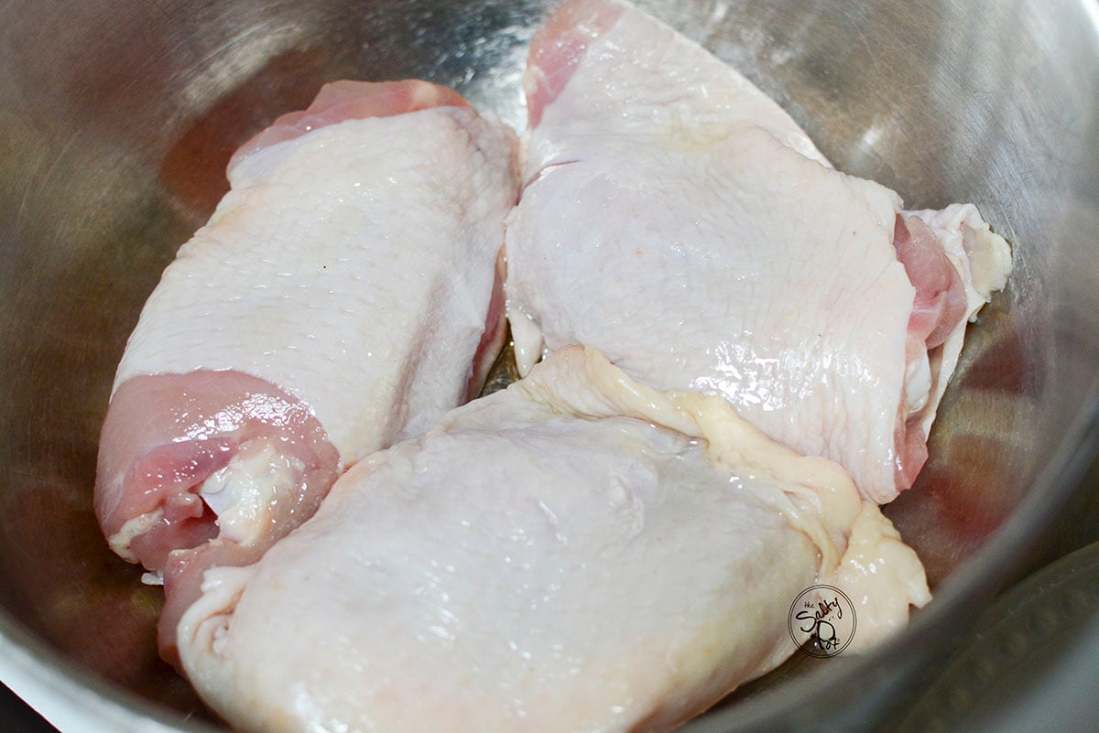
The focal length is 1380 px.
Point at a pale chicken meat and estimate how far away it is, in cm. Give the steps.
Pixel: (307, 323)
Endpoints: (131, 560), (469, 108)
Apparent size = sqrt((469 - 131)^2 + (560 - 108)^2) = 564 px
Real size: about 12.5 cm
Depth = focal length * real size / apparent size = 1380 * 12.5 / 564 = 30.6 cm
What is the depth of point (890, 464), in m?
0.29
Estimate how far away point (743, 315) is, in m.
0.29
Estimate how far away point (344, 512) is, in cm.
27.5
